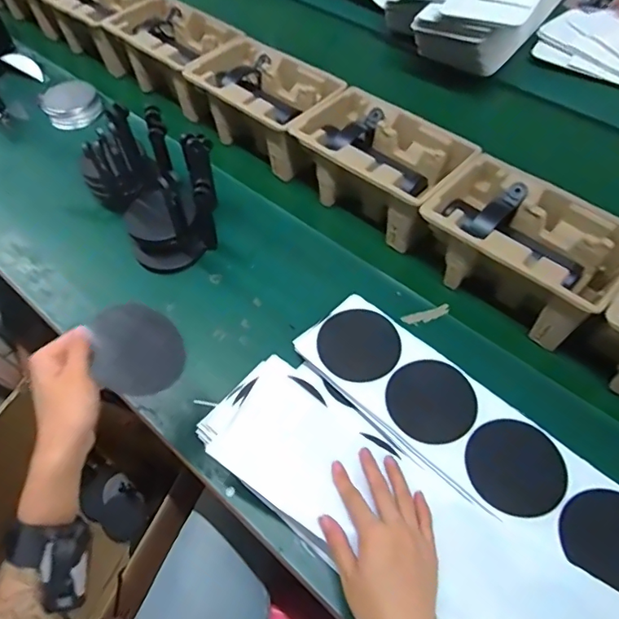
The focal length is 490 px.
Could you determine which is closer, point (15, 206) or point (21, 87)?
point (15, 206)

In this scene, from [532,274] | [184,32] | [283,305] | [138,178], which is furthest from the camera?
[184,32]

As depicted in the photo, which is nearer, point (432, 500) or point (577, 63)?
point (432, 500)

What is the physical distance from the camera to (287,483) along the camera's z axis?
472mm

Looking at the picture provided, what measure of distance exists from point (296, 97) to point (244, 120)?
0.09 m

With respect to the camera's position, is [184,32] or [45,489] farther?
[184,32]

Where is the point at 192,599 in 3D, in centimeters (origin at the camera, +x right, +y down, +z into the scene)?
(-15.4, 38.2, 62.4)

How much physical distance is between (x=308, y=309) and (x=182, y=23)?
1.992ft

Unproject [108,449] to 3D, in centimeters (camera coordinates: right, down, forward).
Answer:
(-51.7, 36.3, 122.4)

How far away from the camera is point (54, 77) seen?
952 mm

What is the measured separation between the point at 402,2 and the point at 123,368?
898mm

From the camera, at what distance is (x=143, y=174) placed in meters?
0.72

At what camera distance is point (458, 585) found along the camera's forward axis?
0.43 meters

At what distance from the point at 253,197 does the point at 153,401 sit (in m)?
0.36

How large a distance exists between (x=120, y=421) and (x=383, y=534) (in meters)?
0.98

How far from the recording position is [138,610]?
0.61 metres

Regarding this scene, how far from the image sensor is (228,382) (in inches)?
22.39

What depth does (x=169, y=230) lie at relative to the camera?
0.66 meters

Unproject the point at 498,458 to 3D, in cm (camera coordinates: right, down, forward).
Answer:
(18.6, 14.8, 48.2)

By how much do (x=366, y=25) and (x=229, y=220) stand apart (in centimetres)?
68.9

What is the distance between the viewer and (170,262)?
0.67 m

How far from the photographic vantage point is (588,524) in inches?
17.51

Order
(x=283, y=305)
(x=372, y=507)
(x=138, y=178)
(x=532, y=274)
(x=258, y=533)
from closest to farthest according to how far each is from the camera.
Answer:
(x=372, y=507) → (x=258, y=533) → (x=532, y=274) → (x=283, y=305) → (x=138, y=178)
